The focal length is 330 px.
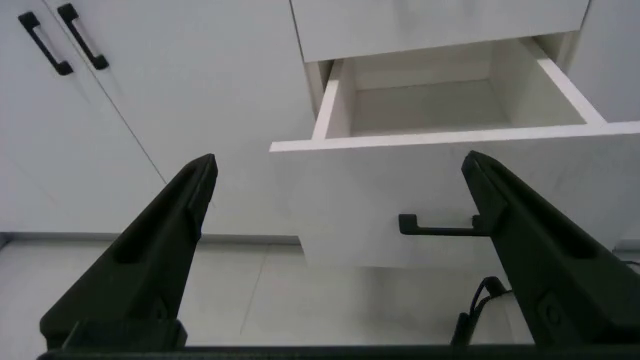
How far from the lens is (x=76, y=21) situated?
53.4 centimetres

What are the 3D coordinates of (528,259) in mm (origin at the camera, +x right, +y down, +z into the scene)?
(61, 21, 95)

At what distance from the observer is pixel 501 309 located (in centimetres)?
48.9

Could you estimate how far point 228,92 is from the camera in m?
0.565

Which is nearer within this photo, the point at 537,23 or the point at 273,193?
the point at 537,23

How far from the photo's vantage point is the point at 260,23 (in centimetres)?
48.0

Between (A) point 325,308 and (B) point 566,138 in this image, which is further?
(A) point 325,308

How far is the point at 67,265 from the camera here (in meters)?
1.026

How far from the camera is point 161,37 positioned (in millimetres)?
522

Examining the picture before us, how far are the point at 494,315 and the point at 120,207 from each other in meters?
0.875

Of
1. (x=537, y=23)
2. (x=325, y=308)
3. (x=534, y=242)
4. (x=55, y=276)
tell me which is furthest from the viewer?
(x=55, y=276)

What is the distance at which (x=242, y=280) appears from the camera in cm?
85.0

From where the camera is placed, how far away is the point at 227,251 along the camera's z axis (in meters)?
0.921

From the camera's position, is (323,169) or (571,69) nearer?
(323,169)

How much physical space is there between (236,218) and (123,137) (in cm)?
29.7

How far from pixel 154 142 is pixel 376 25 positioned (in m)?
0.494

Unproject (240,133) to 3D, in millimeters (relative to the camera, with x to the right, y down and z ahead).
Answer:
(-148, -99, 618)

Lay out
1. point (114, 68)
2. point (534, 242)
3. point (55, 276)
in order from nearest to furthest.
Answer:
point (534, 242) → point (114, 68) → point (55, 276)

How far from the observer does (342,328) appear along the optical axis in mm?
718

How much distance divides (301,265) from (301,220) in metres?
0.486

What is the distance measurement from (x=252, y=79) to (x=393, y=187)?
329mm

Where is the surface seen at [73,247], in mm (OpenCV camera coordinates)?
(-809, 202, 1073)

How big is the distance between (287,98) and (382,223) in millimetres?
287
